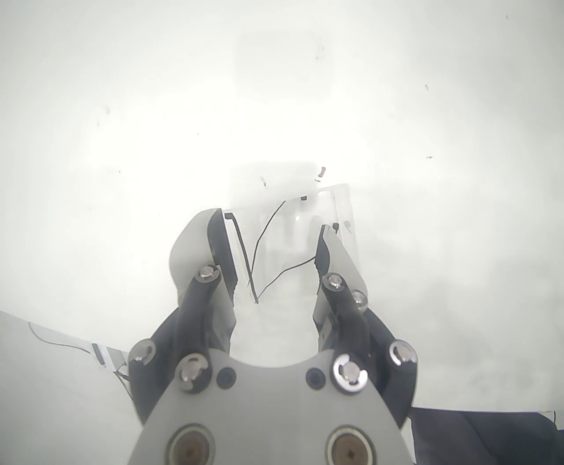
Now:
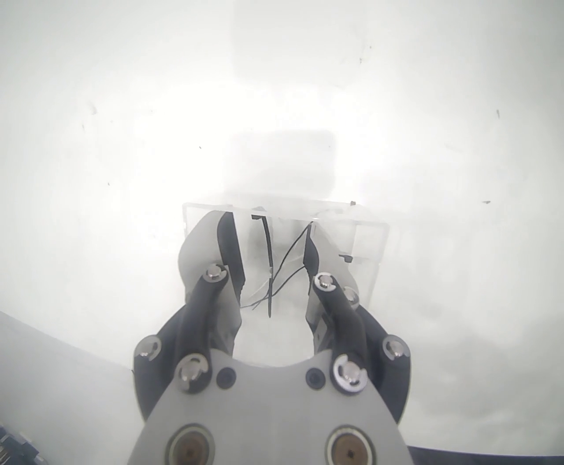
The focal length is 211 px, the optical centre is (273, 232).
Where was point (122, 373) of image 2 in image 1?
hidden
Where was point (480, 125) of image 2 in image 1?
[423, 105]
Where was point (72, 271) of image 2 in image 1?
[88, 260]
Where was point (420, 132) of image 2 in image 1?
[377, 115]
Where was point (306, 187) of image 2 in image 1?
[293, 164]
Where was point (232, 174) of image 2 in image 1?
[233, 158]
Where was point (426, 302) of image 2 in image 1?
[401, 255]
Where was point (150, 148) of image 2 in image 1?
[164, 142]
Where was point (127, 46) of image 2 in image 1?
[145, 63]
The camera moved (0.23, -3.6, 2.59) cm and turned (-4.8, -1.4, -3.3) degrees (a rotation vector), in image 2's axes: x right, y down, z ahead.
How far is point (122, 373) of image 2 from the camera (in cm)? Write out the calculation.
In image 1: hidden, so can't triangulate
Depth by eye ≈ 21.6 cm
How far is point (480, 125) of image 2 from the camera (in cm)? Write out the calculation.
In image 1: (423, 105)
Lens distortion: too large to triangulate
Depth by eye ≈ 10.2 cm
